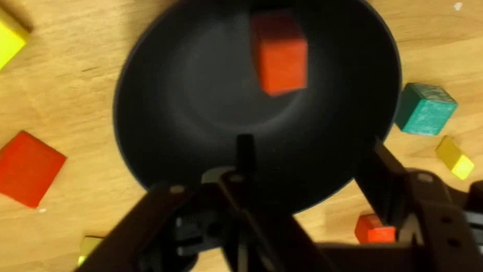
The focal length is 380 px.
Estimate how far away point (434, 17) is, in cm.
27.3
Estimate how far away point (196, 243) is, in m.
0.12
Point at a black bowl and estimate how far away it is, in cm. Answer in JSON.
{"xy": [216, 78], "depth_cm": 27.9}
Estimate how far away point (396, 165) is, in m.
0.14
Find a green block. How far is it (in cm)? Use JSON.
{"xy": [427, 109], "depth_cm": 29.3}
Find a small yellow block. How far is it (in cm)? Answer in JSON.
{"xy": [455, 158], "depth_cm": 33.4}
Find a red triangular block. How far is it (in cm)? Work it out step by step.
Position in the image: (24, 168)
Edges: (5, 195), (39, 140)
Apparent span = √((39 − 5)² + (195 − 140)²) = 65 px
True span ≈ 4.6 cm
Distance from the camera = focal length × true span ÷ apparent span = 380 × 4.6 ÷ 65 = 26.9 cm
